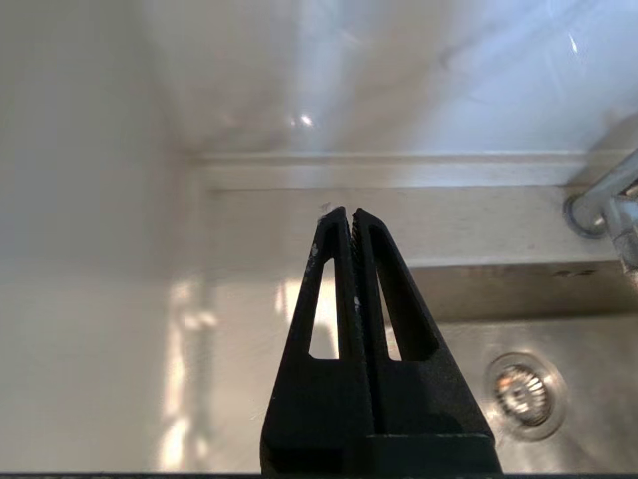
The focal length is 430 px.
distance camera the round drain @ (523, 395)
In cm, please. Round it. Somewhere near 62 cm.
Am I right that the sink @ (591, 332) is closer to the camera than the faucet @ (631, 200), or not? no
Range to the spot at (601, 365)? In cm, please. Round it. I'd estimate 65 cm.
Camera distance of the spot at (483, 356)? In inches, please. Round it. 25 in or so.
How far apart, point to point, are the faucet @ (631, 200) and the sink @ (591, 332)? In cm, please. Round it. approx 32 cm
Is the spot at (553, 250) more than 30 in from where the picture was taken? no
